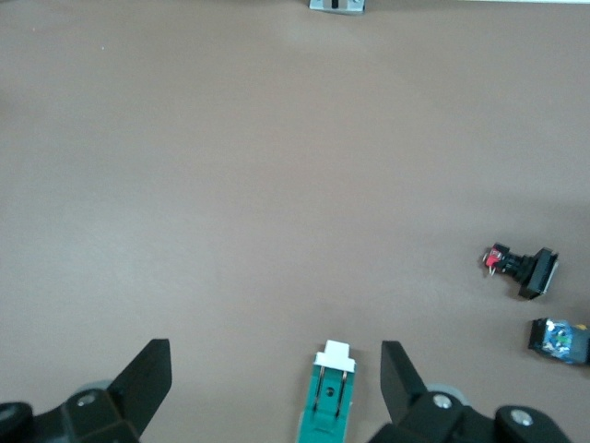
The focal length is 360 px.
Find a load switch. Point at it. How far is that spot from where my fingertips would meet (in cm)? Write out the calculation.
Where the fingertips would meet: pixel (275, 360), depth ≈ 16.4 cm
Load switch: pixel (330, 406), depth ≈ 33.9 cm
Ahead = object depth − fingertip depth = 33.9 − 16.4 = 17.5 cm
Right of the fingertips ≈ 4.1 cm
Down from the fingertips ≈ 11.0 cm
Straight-line distance = √(ahead² + right² + down²) = √(17.5² + 4.1² + 11.0²) = 21.1 cm
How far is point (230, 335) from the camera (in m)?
0.412
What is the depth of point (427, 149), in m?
0.461
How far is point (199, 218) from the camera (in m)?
0.459
